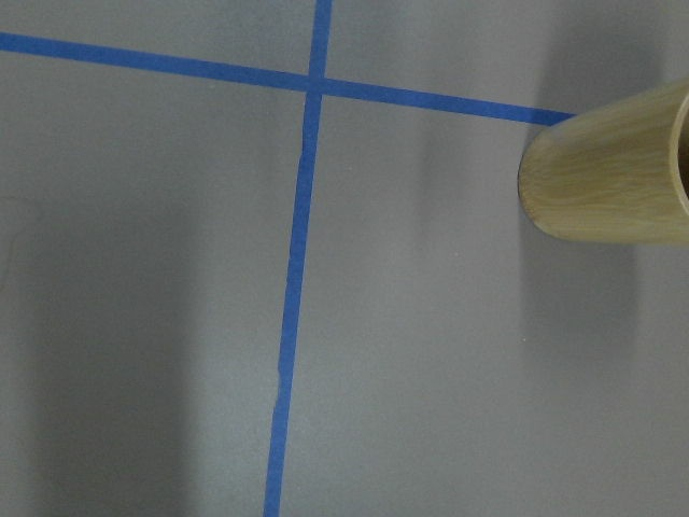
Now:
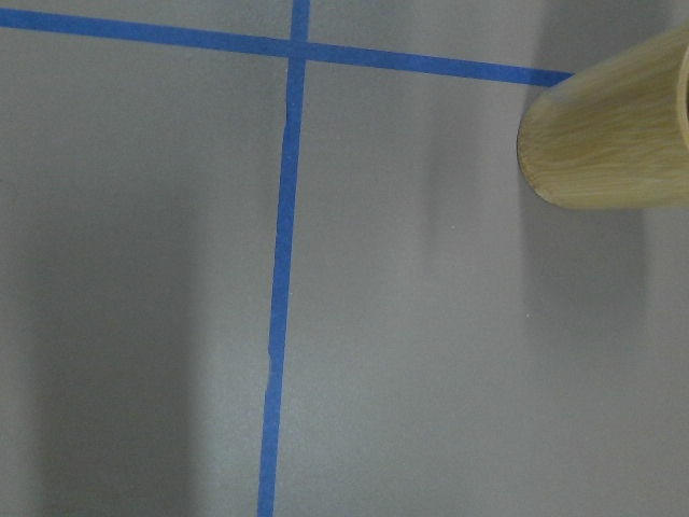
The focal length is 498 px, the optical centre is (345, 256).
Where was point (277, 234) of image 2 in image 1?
[290, 257]
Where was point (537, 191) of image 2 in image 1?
[536, 223]
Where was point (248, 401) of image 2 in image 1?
[257, 416]
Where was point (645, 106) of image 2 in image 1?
[639, 156]
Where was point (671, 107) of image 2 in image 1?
[663, 160]
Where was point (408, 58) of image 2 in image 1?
[418, 95]
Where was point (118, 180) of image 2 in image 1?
[141, 202]
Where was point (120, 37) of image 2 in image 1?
[147, 67]
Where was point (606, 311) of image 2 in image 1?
[598, 337]
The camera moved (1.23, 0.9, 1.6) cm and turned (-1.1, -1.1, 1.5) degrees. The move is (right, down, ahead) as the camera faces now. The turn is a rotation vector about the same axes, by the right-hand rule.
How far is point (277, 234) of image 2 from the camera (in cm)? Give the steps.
Match in image 1: (290, 257)
Lens distortion: small
With the camera's turn undone = (290, 257) rotated by (1.1, 1.1, -1.5) degrees = (300, 249)
Disparity in x = 300 - 277 = 23 px
Pixels from centre = 300 - 345 = -45 px
Depth = (focal length * move right - pixels from centre * move ahead) / disparity = (498 * 1.23 - (-45) * 1.6) / 23 = (612.54 - (-72)) / 23 = 684.54 / 23 = 29.8 cm
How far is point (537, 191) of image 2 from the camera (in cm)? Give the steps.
Match in image 1: (536, 223)
Lens distortion: small
With the camera's turn undone = (536, 223) rotated by (1.1, 1.1, -1.5) degrees = (546, 208)
Disparity in y = 208 - 191 = 17 px
Pixels from centre = 208 - 256 = -48 px
Depth = (focal length * move down - pixels from centre * move ahead) / disparity = (498 * 0.9 - (-48) * 1.6) / 17 = (448.2 - (-76.8)) / 17 = 525 / 17 = 30.9 cm
